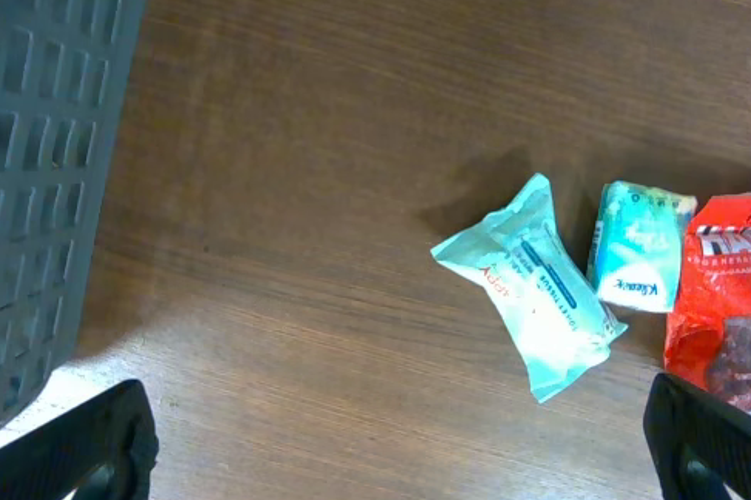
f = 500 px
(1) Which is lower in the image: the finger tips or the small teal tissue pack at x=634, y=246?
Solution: In the image, the finger tips appear lower than the small teal tissue pack at x=634, y=246.
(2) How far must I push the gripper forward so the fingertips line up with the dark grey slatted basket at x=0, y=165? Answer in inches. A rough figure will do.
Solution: About 6 in along the axis.
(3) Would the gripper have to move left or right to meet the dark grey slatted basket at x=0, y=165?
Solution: Left, that's it.
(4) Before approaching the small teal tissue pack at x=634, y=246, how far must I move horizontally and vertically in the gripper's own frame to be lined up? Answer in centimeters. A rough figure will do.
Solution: Shift 14 cm to the right and 7 cm down.
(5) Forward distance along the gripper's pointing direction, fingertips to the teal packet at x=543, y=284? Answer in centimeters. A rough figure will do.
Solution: 18 cm ahead.
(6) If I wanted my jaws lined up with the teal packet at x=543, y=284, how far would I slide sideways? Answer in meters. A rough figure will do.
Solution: 0.08 m to the right or so.
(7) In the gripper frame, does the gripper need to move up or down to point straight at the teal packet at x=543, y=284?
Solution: In the tool frame, the vertical direction toward the teal packet at x=543, y=284 is down.
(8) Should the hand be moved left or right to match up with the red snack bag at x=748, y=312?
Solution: The answer is right.
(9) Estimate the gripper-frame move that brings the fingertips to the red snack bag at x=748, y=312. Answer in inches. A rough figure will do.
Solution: The hand-frame displacement from the fingertips to the red snack bag at x=748, y=312 is 8 in to the right, 4 in down and 7 in forward.
